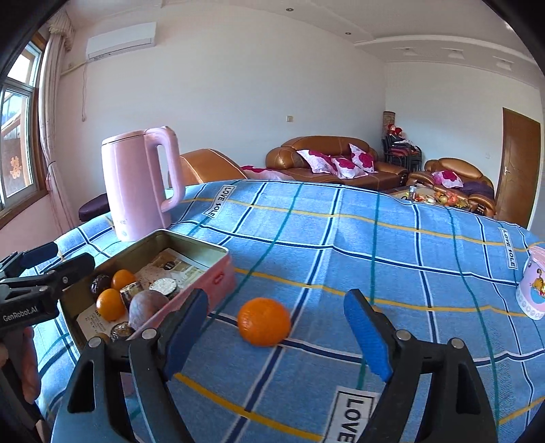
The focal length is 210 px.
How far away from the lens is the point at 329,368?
14.6cm

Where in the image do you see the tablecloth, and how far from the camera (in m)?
(341, 238), 0.311 m

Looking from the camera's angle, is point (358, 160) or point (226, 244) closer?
point (226, 244)

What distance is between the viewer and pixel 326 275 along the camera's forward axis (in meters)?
0.247

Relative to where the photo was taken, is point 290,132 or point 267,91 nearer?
point 267,91

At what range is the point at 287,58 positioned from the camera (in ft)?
6.837

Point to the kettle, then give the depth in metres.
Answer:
(136, 180), 0.324 metres

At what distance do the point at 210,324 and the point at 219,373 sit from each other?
0.060 meters

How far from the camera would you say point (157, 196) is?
366mm

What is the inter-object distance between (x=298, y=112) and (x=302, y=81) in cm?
50.8

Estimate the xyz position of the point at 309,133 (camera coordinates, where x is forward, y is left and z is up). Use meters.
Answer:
(2.733, -0.493, 1.457)

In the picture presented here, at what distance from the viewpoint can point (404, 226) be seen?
0.304 metres

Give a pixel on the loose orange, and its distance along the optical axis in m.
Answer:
[264,321], 0.164 m

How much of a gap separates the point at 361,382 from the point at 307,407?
5.0 centimetres

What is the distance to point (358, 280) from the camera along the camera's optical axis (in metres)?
0.238

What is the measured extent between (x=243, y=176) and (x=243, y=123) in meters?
1.482

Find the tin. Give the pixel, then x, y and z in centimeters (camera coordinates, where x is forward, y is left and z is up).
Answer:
[218, 278], at (21.5, 6.0, -4.7)

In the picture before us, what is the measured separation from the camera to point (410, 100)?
2.850 metres

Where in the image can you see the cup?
(533, 290)

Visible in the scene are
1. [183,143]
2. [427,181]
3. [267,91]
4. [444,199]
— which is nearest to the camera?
[444,199]

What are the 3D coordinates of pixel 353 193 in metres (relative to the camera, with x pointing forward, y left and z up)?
(0.371, -0.148, 0.077)

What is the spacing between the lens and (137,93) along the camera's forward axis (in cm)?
144.4
